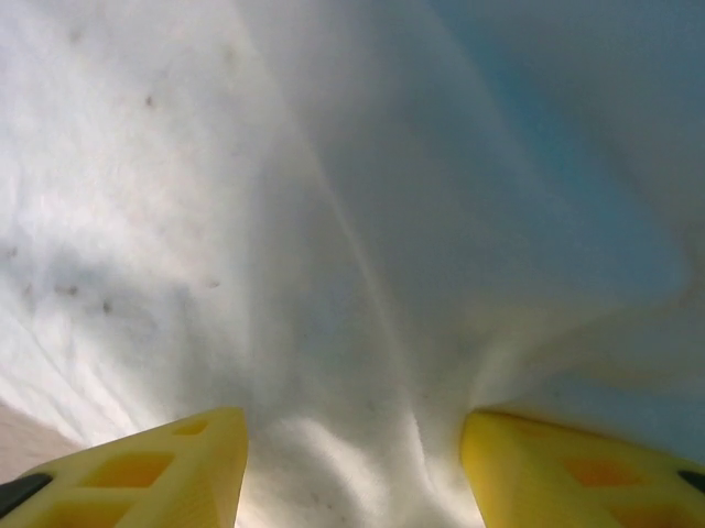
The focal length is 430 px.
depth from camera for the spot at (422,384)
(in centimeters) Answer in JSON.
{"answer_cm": 8.5}
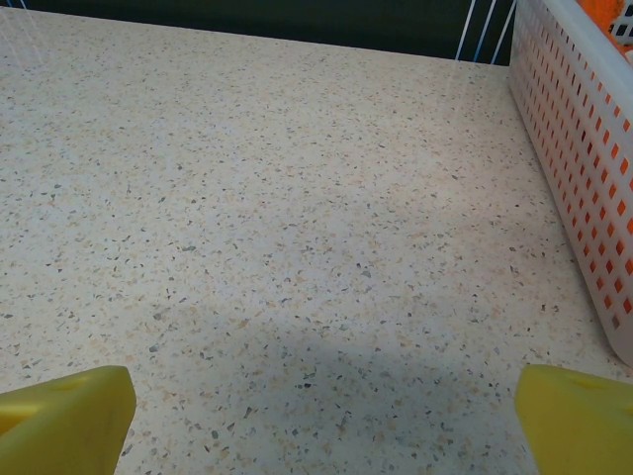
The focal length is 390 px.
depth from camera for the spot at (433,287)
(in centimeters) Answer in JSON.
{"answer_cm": 20.8}
